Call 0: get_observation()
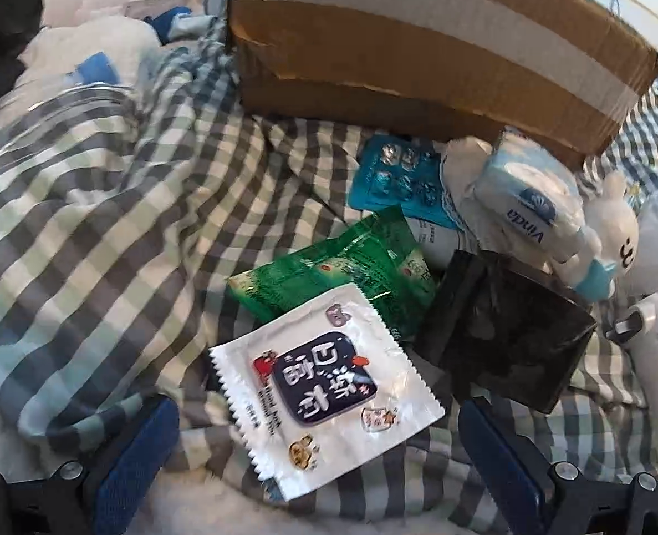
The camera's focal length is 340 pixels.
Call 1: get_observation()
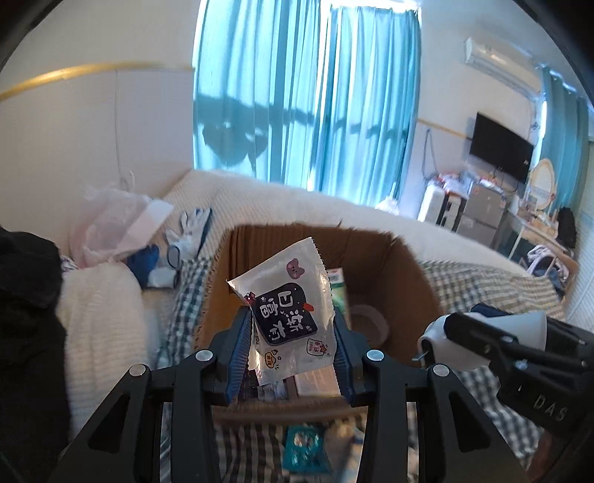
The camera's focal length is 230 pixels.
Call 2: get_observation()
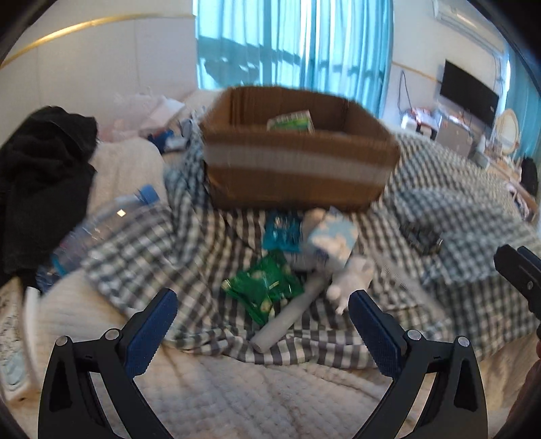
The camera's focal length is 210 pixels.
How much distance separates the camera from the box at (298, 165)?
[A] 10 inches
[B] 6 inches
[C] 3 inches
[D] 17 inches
[A] 10 inches
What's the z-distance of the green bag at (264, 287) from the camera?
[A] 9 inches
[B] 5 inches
[A] 9 inches
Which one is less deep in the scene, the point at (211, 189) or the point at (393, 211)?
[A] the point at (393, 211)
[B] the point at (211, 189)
[B] the point at (211, 189)
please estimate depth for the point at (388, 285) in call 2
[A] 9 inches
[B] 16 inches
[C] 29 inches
[A] 9 inches
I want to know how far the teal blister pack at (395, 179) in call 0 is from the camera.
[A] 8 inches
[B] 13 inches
[A] 8 inches
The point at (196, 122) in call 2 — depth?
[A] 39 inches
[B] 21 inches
[B] 21 inches
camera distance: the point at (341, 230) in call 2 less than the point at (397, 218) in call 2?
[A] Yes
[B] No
[A] Yes
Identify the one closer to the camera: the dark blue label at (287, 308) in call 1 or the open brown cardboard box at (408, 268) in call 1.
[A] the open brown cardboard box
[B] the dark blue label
[B] the dark blue label
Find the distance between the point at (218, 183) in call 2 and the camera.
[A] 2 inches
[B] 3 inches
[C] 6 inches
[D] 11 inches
[D] 11 inches
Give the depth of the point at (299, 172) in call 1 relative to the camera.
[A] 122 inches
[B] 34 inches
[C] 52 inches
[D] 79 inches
[D] 79 inches
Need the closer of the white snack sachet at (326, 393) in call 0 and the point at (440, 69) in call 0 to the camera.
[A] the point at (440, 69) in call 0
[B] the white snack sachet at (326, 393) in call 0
[B] the white snack sachet at (326, 393) in call 0
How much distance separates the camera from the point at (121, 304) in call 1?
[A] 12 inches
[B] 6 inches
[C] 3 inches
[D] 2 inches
[A] 12 inches
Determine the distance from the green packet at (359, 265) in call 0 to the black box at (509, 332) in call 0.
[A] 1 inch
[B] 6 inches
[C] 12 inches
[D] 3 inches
[D] 3 inches
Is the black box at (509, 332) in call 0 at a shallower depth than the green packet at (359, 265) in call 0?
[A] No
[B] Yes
[B] Yes
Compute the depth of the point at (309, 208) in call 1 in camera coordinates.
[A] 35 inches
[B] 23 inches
[B] 23 inches
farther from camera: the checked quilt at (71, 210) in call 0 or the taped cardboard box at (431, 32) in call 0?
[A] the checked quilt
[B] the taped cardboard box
[B] the taped cardboard box
